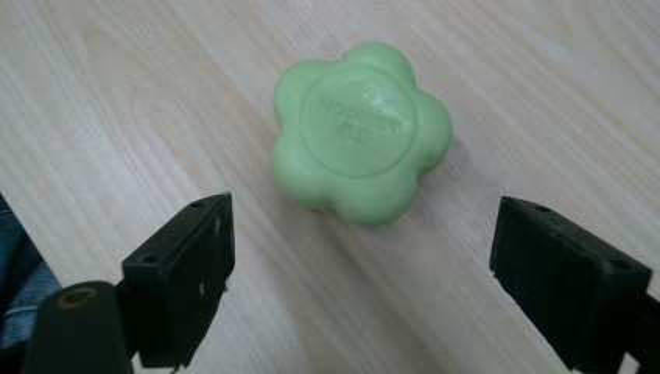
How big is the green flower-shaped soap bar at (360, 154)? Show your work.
Physical size ≈ 6.3 cm
Opposite edges: (357, 221), (366, 44)
Size in pixels = √((366 - 357)² + (221 - 44)²) = 177 px
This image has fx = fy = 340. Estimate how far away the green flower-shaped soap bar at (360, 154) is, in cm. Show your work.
Depth = focal length · physical size / size in pixels = 340 · 6.3 / 177 = 12.1 cm
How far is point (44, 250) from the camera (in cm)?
14.0
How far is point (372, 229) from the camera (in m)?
0.142
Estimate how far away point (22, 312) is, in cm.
22.9
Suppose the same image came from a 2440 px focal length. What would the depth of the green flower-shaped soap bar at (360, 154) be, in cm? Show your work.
Depth = focal length · physical size / size in pixels = 2440 · 6.3 / 177 = 86.8 cm
